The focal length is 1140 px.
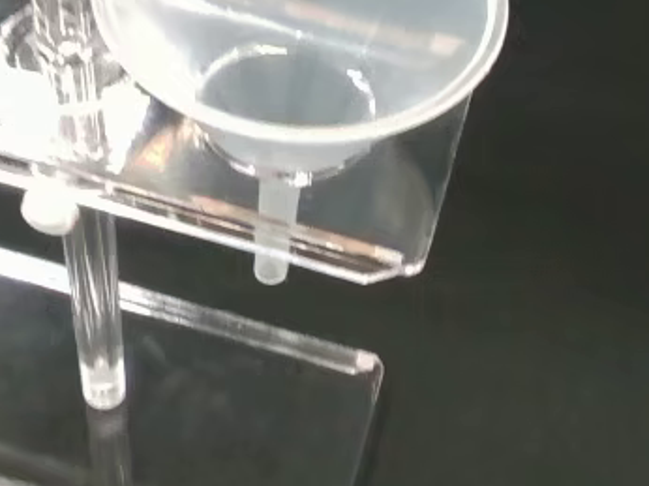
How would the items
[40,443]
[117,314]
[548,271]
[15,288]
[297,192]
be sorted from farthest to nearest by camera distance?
[548,271] → [15,288] → [40,443] → [117,314] → [297,192]

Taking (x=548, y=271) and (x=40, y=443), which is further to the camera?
(x=548, y=271)

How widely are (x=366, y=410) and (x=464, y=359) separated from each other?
1.86 inches

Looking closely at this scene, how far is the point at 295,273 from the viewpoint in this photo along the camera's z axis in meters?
0.472

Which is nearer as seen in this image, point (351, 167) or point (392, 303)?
point (351, 167)

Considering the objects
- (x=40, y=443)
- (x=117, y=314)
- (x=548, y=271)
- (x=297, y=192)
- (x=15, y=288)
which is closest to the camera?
(x=297, y=192)

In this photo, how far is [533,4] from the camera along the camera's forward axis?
22.96 inches

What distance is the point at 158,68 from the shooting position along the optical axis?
25.1 centimetres

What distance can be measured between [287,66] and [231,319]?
0.623 feet

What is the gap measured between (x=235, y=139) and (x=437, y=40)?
5.4 cm

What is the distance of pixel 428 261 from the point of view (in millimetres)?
483

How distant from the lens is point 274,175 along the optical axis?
263 millimetres

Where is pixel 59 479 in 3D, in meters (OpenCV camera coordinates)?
(-0.095, 0.085, 0.408)

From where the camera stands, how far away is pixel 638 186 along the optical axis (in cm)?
52.0

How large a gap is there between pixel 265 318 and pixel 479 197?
0.115 m

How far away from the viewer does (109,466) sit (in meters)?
0.413

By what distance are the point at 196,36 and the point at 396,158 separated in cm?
5.6

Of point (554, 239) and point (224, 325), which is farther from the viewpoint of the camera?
point (554, 239)

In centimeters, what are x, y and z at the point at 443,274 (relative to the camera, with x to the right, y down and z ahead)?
(5.0, 1.3, 48.0)

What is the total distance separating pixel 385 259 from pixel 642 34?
36.6cm

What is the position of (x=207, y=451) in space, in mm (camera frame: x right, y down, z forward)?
(-43, 77, 421)

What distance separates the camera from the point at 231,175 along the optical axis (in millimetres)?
268

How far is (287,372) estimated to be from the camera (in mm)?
443
